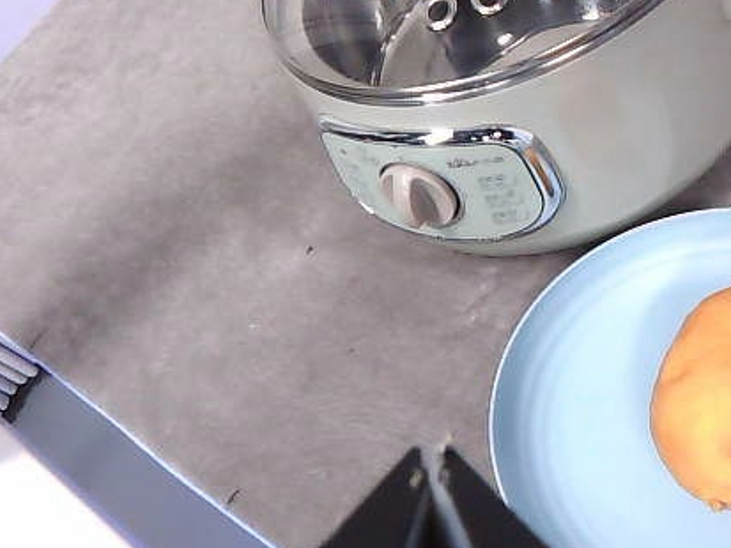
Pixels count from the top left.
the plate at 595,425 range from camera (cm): 36
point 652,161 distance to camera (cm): 36
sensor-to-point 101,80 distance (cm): 72
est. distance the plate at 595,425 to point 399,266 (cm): 16
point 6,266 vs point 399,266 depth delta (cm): 16
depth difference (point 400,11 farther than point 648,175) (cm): 11
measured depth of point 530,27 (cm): 49
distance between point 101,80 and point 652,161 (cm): 52
